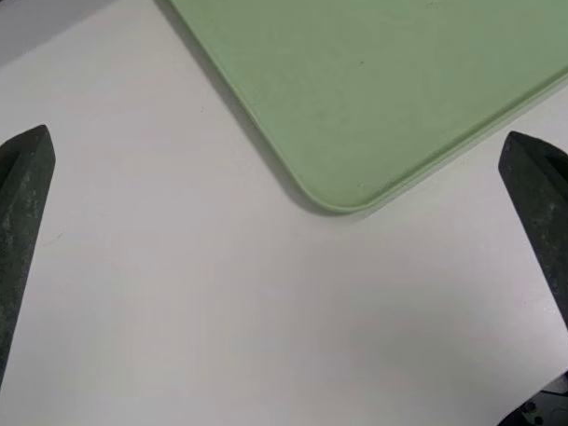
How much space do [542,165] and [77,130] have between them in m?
0.34

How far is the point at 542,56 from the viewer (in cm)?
41.9

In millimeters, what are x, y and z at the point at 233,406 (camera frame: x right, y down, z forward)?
(-31, 114, 361)

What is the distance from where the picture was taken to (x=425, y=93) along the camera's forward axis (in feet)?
1.34

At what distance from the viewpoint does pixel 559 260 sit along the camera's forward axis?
110mm

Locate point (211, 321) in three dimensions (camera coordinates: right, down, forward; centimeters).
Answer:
(-4.5, 6.6, 37.1)

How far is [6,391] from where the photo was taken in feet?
1.17

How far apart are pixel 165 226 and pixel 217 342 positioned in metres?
0.08

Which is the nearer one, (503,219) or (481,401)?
(481,401)

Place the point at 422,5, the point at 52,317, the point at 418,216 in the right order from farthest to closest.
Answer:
1. the point at 422,5
2. the point at 418,216
3. the point at 52,317

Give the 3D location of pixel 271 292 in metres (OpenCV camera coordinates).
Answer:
(-0.009, 0.048, 0.377)

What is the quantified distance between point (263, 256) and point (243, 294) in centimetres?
2.6

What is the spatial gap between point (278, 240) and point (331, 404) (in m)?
0.10

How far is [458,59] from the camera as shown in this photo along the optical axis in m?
0.42

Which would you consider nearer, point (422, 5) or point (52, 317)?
point (52, 317)

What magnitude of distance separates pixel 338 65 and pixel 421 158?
8.4 cm

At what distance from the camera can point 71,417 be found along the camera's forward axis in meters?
0.35

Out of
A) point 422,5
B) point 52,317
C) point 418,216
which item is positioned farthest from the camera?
point 422,5

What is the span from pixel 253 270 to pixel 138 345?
0.08 metres

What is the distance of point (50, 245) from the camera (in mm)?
376

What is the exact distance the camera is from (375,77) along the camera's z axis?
41.0 centimetres

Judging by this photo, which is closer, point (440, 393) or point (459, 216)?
point (440, 393)

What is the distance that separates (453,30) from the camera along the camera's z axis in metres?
0.42
